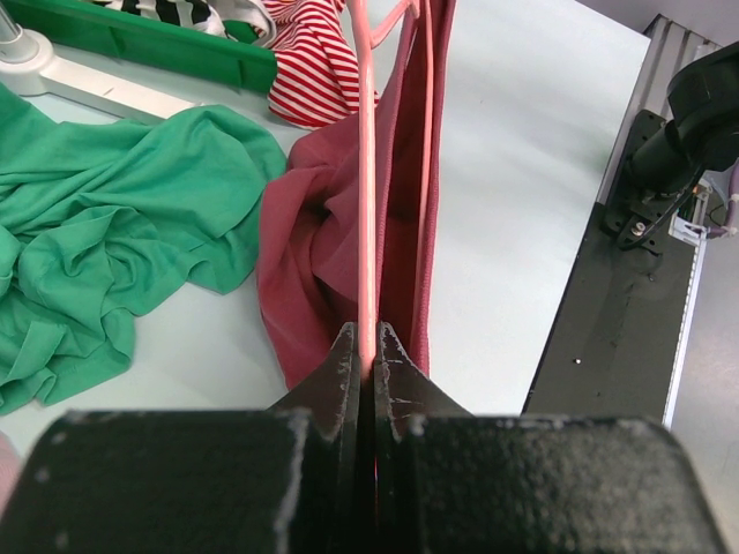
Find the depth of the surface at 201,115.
39.6 cm
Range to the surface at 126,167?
38.3 cm
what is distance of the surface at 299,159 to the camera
40.8 cm
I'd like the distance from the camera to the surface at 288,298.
32.7 cm
